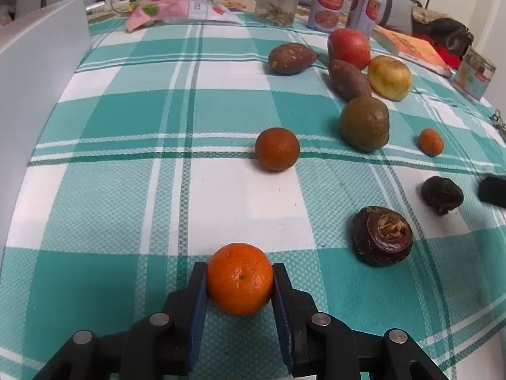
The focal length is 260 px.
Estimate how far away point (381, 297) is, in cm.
13.3
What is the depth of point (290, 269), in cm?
14.2
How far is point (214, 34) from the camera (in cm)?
35.4
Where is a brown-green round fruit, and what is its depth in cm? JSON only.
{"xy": [364, 123], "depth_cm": 18.5}
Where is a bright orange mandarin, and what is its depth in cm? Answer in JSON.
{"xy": [240, 277], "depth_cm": 10.6}
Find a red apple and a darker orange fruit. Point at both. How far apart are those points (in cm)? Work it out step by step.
Red apple: pixel (350, 47), depth ≈ 27.0 cm
Darker orange fruit: pixel (277, 149), depth ≈ 16.9 cm
Difference in the image plane ≈ 20.8 cm
Depth difference = 27.0 - 16.9 = 10.1 cm
Straight-line distance = √(difference in the image plane² + depth difference²) = √(20.8² + 10.1²) = 23.1 cm
